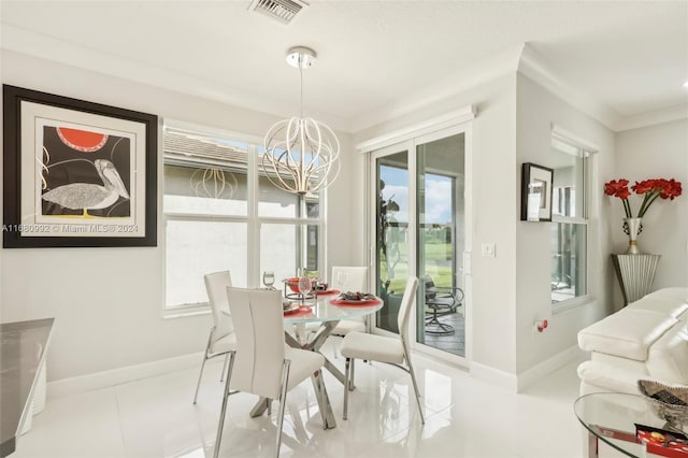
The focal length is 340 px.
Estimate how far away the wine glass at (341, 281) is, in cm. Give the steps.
Endpoints: (342, 267), (339, 291)
Physical size ≈ 24.7 cm
Apparent size = √((342 - 339)² + (291 - 267)²) = 24 px
Depth = focal length · physical size / apparent size = 340 · 24.7 / 24 = 349.9 cm
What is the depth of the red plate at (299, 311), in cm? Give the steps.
Endpoints: (283, 313), (311, 309)
Physical size ≈ 18.5 cm
Apparent size = √((311 - 283)² + (313 - 309)²) = 28 px
Depth = focal length · physical size / apparent size = 340 · 18.5 / 28 = 224.6 cm
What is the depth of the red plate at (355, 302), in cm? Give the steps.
Endpoints: (330, 303), (380, 302)
Physical size ≈ 36.0 cm
Apparent size = √((380 - 330)² + (303 - 302)²) = 50 px
Depth = focal length · physical size / apparent size = 340 · 36.0 / 50 = 244.8 cm
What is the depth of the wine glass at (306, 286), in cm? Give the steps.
Endpoints: (304, 276), (304, 300)
Physical size ≈ 17.8 cm
Apparent size = 300 - 276 = 24 px
Depth = focal length · physical size / apparent size = 340 · 17.8 / 24 = 252.2 cm
